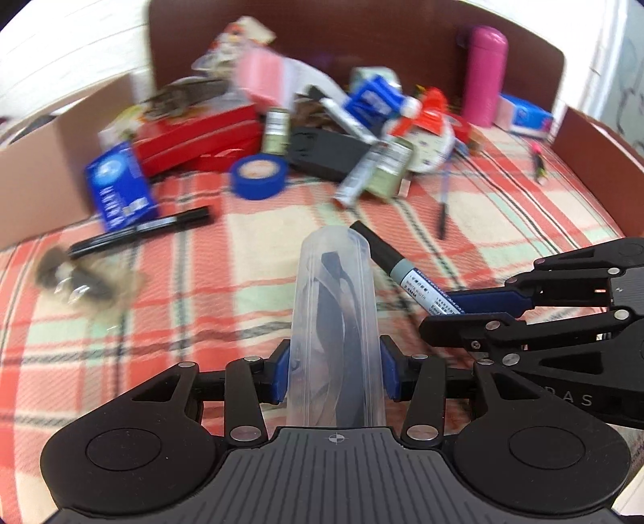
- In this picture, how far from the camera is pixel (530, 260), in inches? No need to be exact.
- 10 inches
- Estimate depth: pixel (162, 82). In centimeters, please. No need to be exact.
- 35 centimeters
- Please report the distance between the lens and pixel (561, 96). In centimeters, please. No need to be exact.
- 52 centimeters
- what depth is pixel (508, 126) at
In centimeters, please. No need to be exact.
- 45 centimeters
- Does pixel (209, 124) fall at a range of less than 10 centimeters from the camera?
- no
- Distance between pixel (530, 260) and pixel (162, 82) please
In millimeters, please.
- 549 millimeters
